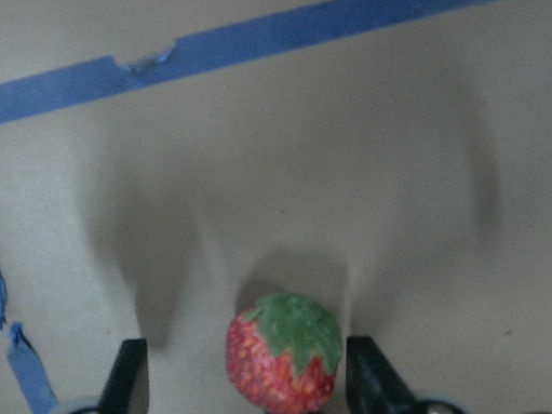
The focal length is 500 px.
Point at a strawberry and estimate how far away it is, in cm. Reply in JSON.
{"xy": [284, 345], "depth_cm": 13.1}
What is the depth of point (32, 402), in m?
0.161
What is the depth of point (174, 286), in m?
0.149
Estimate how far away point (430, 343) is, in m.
0.159
